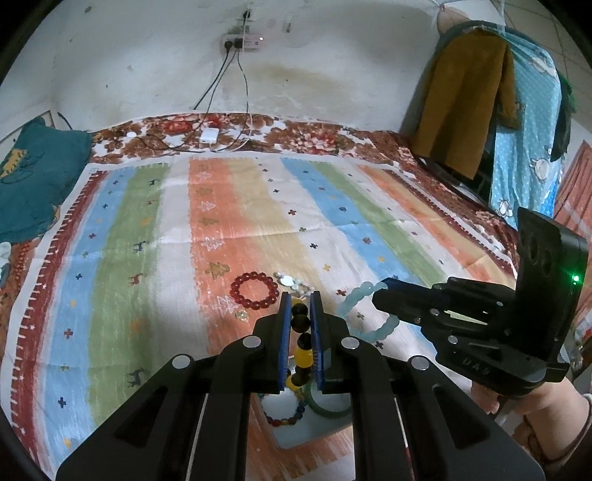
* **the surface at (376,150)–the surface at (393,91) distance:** 18.0 inches.
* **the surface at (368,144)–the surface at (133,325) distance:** 48.3 inches.
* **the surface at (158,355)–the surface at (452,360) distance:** 11.9 inches.
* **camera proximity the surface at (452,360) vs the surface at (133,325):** The surface at (452,360).
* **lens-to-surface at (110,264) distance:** 11.6 inches.
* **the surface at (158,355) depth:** 8.7 inches.
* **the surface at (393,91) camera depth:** 42.1 inches.
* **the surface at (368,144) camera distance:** 43.0 inches.
